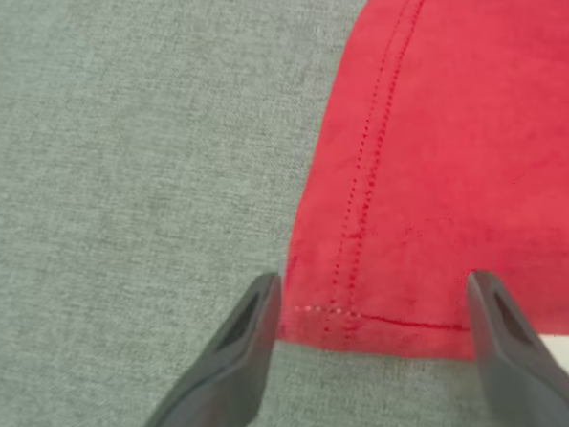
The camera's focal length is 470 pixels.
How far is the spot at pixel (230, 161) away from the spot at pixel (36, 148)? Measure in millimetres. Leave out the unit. 62
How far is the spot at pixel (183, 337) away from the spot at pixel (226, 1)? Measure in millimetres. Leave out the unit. 114
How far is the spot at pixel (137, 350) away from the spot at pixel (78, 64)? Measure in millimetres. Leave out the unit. 98
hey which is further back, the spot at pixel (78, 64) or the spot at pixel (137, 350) spot at pixel (78, 64)
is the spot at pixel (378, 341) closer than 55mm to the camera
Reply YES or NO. NO
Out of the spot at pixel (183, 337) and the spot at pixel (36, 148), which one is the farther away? spot at pixel (36, 148)
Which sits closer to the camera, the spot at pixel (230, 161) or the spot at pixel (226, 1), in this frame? spot at pixel (230, 161)
